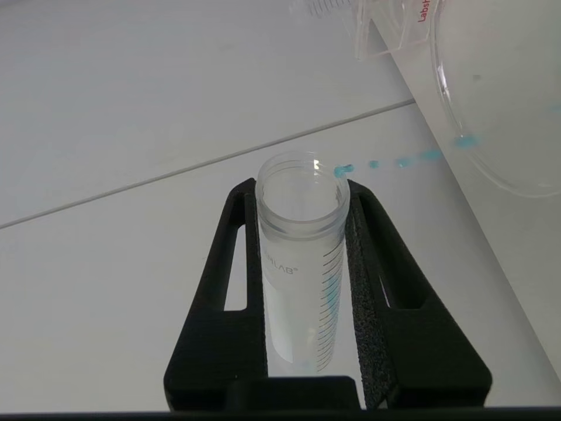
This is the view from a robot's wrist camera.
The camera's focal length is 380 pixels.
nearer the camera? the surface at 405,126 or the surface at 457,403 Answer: the surface at 457,403
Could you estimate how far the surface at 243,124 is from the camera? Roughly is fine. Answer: 18 inches
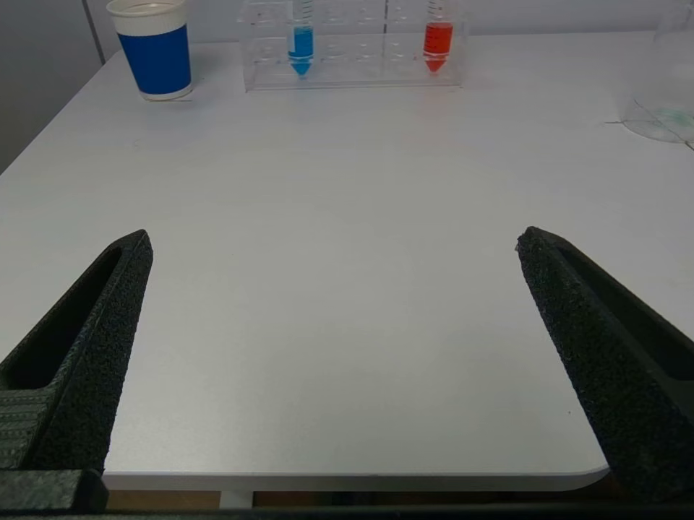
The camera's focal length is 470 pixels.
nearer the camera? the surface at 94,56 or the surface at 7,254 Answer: the surface at 7,254
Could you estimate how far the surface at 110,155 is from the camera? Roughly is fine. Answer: 16 inches
